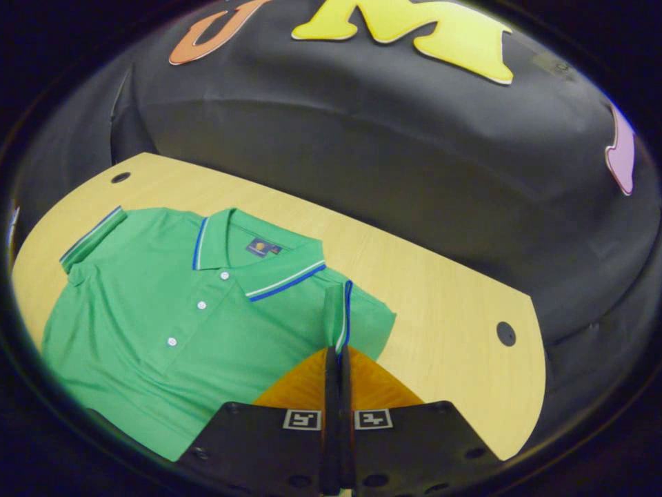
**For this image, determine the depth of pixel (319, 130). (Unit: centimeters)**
30 centimeters

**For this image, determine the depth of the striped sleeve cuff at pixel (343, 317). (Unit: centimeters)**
16 centimeters

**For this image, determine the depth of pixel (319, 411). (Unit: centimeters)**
6 centimeters

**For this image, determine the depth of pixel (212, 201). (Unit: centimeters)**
32 centimeters

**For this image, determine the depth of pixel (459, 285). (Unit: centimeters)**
31 centimeters

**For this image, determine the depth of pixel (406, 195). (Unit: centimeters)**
33 centimeters

